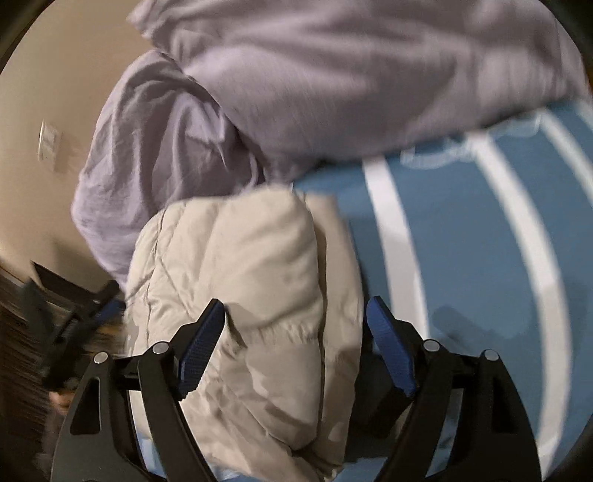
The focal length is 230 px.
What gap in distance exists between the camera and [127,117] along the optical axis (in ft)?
0.734

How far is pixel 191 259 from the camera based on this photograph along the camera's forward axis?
0.528ft

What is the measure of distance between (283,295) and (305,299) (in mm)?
12

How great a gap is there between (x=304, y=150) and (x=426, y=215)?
154 millimetres

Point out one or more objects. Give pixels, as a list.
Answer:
- switch plate (48, 141)

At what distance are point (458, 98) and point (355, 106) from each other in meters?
0.113

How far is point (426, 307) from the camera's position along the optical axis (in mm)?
148

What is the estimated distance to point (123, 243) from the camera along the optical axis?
0.363m

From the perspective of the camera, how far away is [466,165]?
0.561 ft

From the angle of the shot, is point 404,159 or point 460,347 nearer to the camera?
point 460,347

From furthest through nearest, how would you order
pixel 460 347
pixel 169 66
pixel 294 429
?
pixel 169 66 → pixel 460 347 → pixel 294 429

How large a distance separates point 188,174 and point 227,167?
0.197 ft

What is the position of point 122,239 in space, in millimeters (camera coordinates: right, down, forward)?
(-347, -2, 358)

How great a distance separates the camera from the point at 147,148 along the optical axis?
0.860ft

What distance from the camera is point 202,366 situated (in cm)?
7.6

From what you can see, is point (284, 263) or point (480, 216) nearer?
point (284, 263)

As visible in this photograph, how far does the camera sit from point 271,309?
0.361ft

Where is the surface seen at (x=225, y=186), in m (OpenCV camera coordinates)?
(-0.104, -0.080, 0.319)
